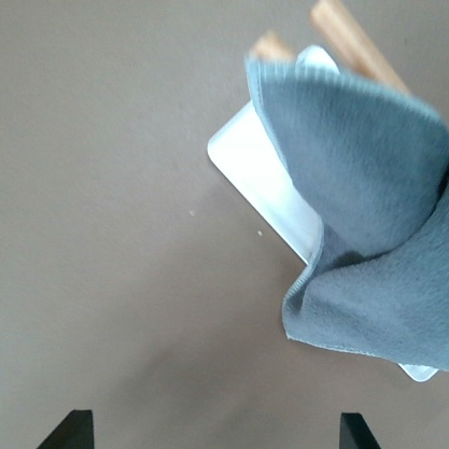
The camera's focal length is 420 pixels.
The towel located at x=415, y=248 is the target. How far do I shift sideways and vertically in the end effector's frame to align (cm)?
7.9 cm to the right, 6.8 cm up
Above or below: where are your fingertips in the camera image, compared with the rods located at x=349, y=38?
Below
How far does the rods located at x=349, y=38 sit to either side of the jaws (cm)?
5.7 cm to the right
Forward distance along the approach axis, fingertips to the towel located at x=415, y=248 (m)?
About 0.010 m
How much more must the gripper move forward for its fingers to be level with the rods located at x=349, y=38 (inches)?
About 1.5 in
